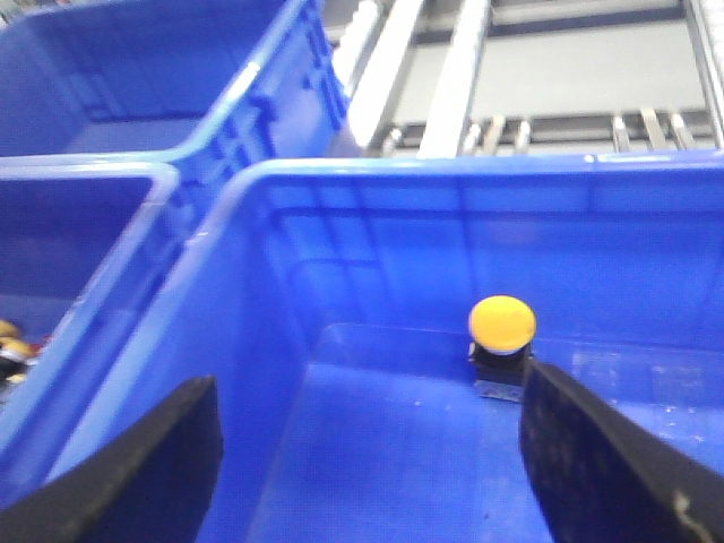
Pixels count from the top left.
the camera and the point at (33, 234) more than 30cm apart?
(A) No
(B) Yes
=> (B) Yes
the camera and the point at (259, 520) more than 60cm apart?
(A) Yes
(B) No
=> (B) No
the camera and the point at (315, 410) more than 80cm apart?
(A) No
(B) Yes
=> (A) No
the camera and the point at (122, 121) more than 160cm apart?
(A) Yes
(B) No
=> (B) No
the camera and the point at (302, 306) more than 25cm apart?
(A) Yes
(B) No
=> (A) Yes
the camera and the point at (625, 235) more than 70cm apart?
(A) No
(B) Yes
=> (A) No
